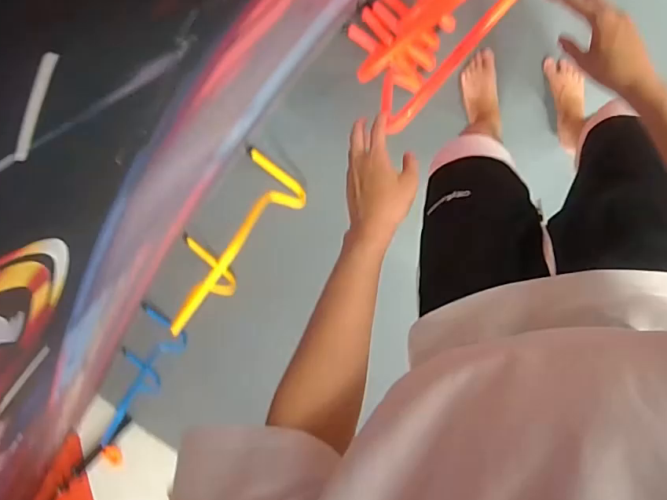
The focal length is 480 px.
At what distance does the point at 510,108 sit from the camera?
1.088 metres

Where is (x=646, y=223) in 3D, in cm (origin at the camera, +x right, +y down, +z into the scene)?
(35.9, -2.4, 47.4)

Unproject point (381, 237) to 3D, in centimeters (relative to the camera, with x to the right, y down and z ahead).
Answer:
(5.1, -1.3, 50.9)

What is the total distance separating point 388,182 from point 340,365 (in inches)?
8.44

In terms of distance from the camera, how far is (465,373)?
352 millimetres

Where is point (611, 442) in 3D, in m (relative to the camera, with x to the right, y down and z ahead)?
(0.141, 0.109, 0.212)

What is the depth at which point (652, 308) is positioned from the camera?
40.3cm

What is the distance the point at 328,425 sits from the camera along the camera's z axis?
41.5cm

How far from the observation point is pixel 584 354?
1.007 feet

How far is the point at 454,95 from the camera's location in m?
1.142

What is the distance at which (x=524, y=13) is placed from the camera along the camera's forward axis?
1016 mm

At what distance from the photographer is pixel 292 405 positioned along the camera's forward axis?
407 millimetres

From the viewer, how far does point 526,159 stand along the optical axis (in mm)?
1103
